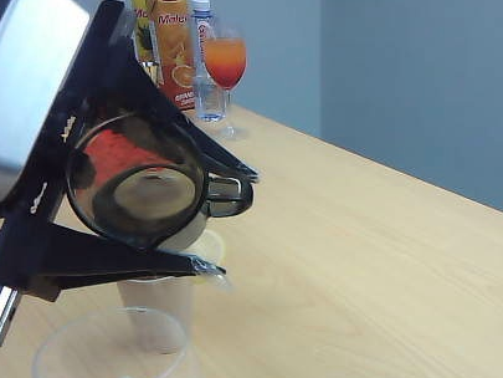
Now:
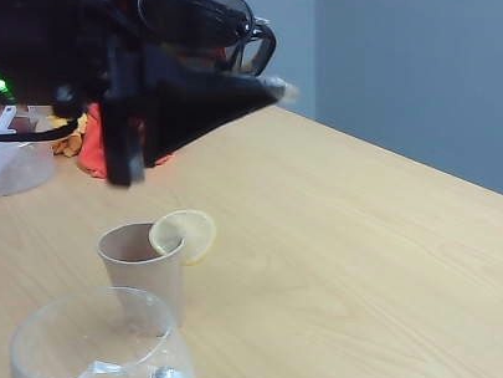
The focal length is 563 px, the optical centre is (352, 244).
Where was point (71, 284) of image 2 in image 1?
[83, 302]
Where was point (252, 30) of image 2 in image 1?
moved
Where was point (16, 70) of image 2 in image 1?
moved
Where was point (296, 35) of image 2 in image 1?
[303, 55]
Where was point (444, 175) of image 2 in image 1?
[449, 195]
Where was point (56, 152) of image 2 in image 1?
hidden
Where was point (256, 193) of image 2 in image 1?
[264, 212]
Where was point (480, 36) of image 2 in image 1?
[484, 57]
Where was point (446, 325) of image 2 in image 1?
[451, 344]
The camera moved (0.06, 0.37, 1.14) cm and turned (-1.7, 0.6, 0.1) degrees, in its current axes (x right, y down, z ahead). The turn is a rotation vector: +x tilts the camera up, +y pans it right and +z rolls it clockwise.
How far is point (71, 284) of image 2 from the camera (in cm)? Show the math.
Same point in image 1: (83, 302)
Lens distortion: small
With the camera's turn undone = (83, 302) rotated by (1.7, -0.6, -0.1) degrees = (77, 286)
Parallax in x = 77 - 71 = 6 px, too small to triangulate
Depth ≈ 60.5 cm
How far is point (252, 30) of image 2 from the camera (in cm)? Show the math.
Same point in image 1: it moved, so can't triangulate
Depth ≈ 32.9 cm
